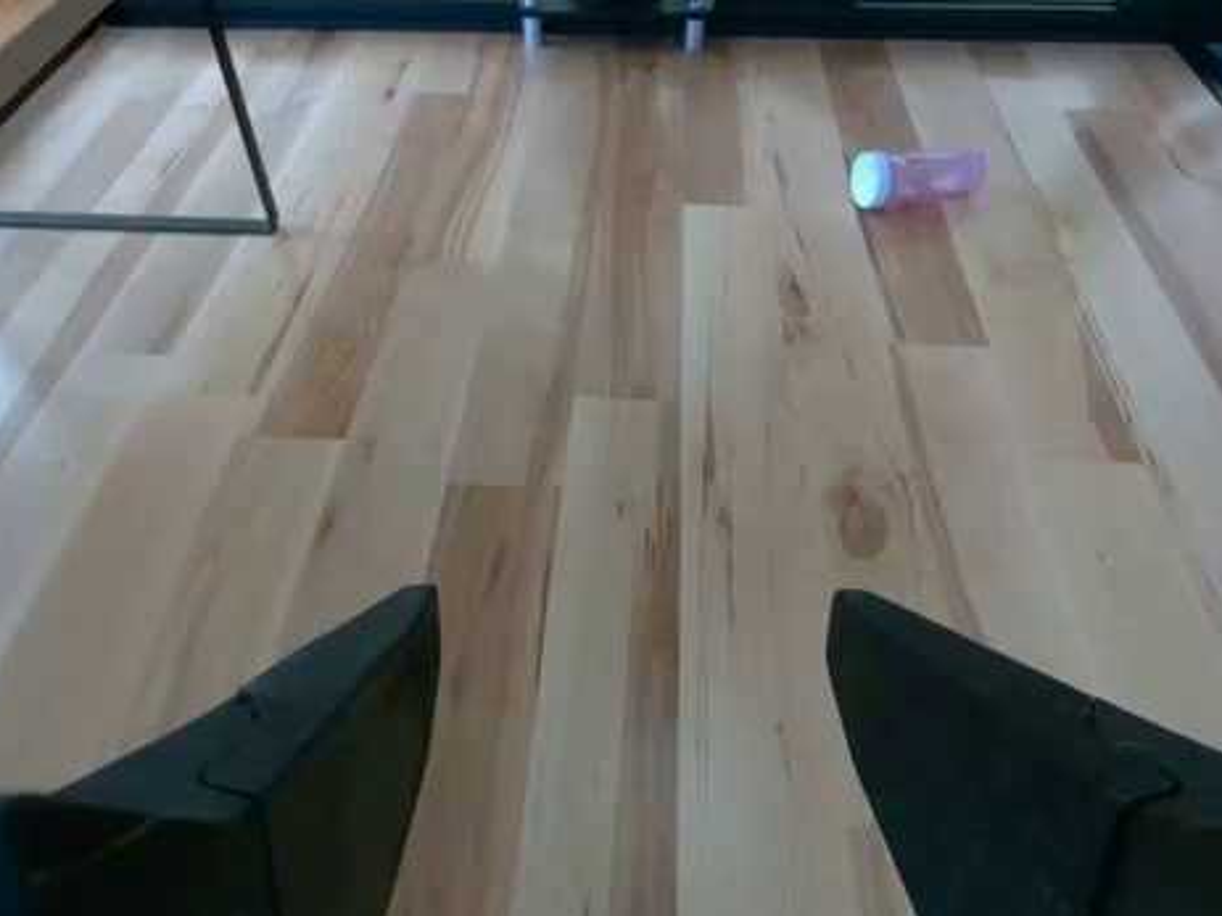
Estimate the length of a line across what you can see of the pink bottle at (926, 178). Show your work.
Actual size ≈ 6.9 cm
Endpoints: (850, 181), (982, 177)
Size in the image = √((982 - 850)² + (181 - 177)²) = 132 px
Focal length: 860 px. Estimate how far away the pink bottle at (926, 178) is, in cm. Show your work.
Depth = focal length · actual size / size in the image = 860 · 6.9 / 132 = 45.0 cm
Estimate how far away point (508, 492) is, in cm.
31.9
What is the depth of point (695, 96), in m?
0.513
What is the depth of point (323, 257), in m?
0.415
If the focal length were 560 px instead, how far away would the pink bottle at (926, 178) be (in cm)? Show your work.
Depth = focal length · actual size / size in the image = 560 · 6.9 / 132 = 29.3 cm
